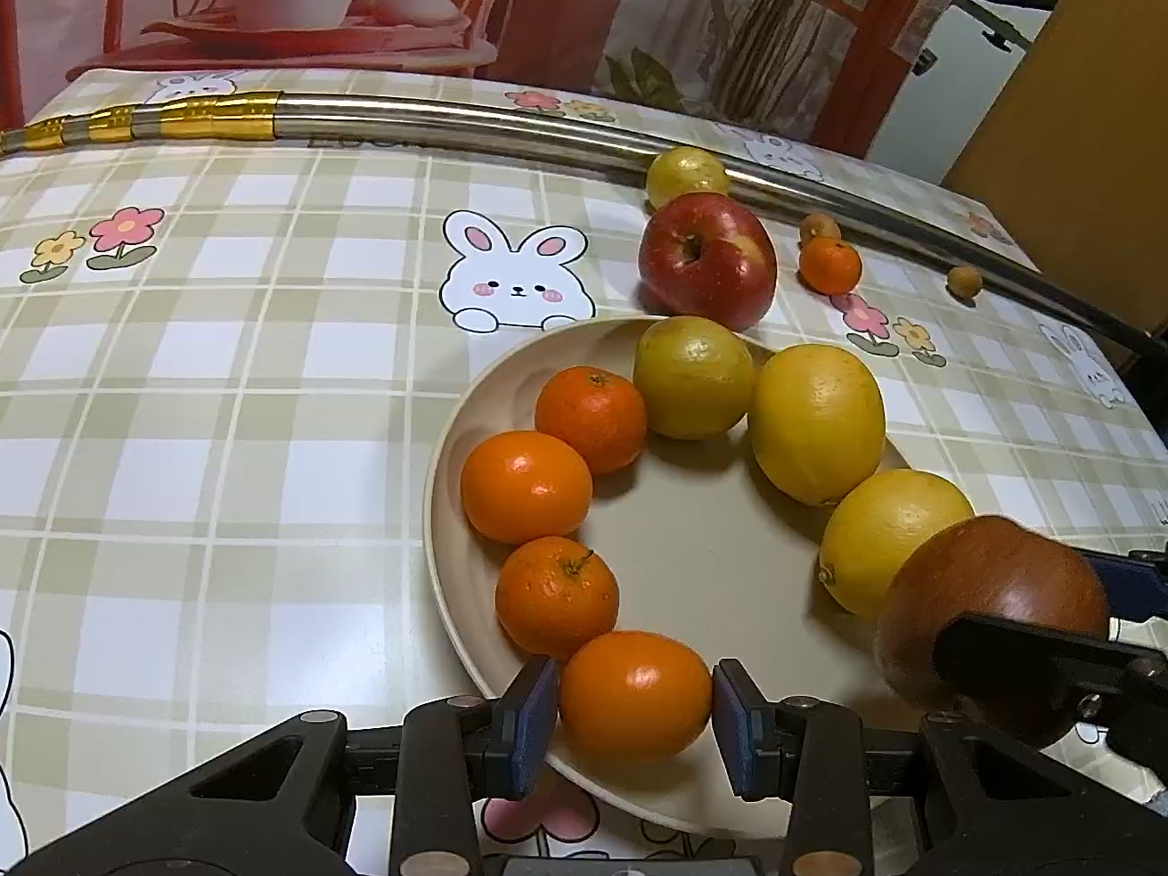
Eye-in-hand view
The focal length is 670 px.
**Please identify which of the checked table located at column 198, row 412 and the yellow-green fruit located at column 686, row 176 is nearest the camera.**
checked table

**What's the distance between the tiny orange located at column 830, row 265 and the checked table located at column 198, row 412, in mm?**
312

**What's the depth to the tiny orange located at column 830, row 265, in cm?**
33.8

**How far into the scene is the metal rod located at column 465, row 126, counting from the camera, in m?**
0.321

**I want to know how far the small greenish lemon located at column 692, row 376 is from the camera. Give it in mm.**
219

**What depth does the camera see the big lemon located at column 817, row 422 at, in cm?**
21.8

